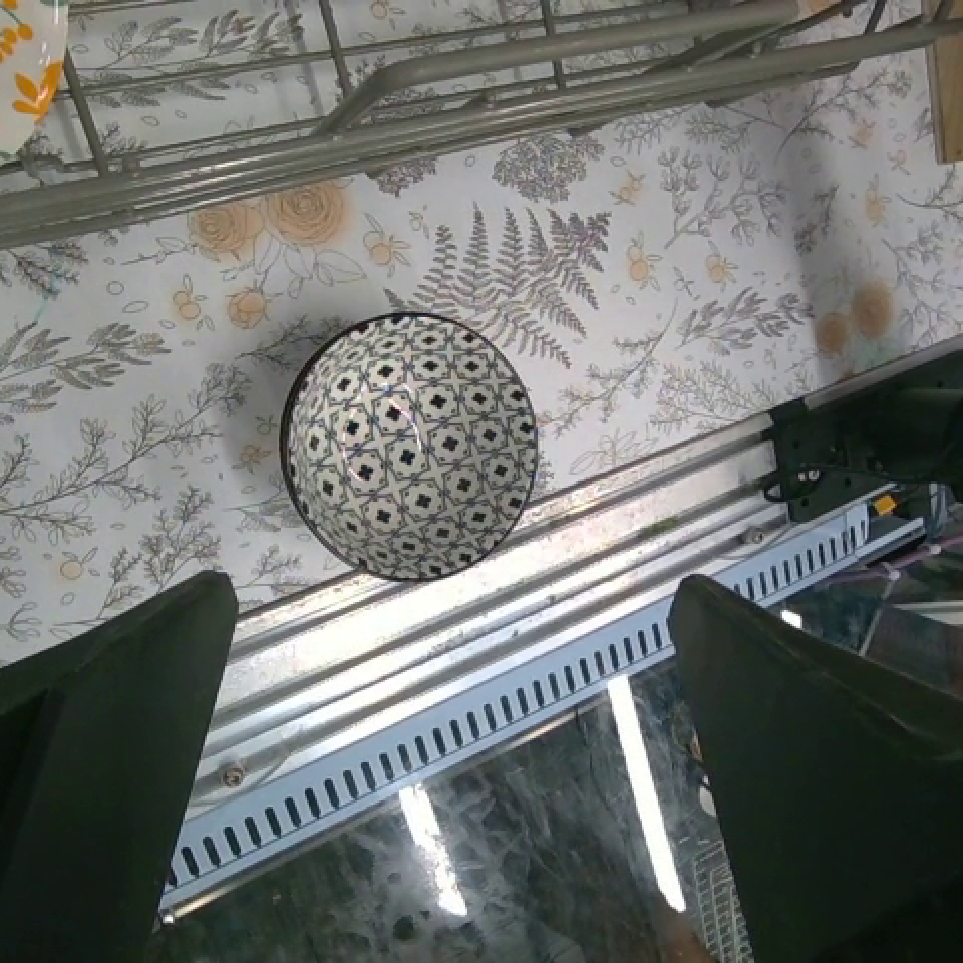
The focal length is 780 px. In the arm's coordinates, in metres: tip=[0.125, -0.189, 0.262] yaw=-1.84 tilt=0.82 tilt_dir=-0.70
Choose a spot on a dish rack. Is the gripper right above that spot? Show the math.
Dish rack: pixel (582, 89)
Where the gripper would land: (244, 460)
Gap right in the image: about 0.085 m
Gap up in the image: about 0.131 m
Image right, in the arm's axes = (cos(yaw), sin(yaw)) = (cos(-1.84), sin(-1.84)) = (-0.266, -0.964)
Image up, in the arm's axes = (-sin(yaw), cos(yaw)) = (0.964, -0.266)
Move = gap right * image right + gap up * image up = 0.085 * (-0.266, -0.964) + 0.131 * (0.964, -0.266) = (0.104, -0.117) m
Target = tip + move = (0.125, -0.189) + (0.104, -0.117) = (0.229, -0.306) m
Length of the move = sqrt(0.104^2 + (-0.117)^2) = 0.157 m
Lined up (within 0.02 m)? 0.157 >= 0.02, so no
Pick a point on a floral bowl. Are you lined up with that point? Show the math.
Floral bowl: pixel (410, 422)
Where the gripper would land: (244, 460)
Gap right in the image: about 0.058 m
Gap up in the image: about 0.021 m
Image right, in the arm's axes = (cos(yaw), sin(yaw)) = (cos(-1.84), sin(-1.84)) = (-0.266, -0.964)
Image up, in the arm's axes = (-sin(yaw), cos(yaw)) = (0.964, -0.266)
Move = gap right * image right + gap up * image up = 0.058 * (-0.266, -0.964) + 0.021 * (0.964, -0.266) = (0.005, -0.061) m
Target = tip + move = (0.125, -0.189) + (0.005, -0.061) = (0.130, -0.250) m
Length of the move = sqrt(0.005^2 + (-0.061)^2) = 0.061 m
Lined up (within 0.02 m)? 0.061 >= 0.02, so no
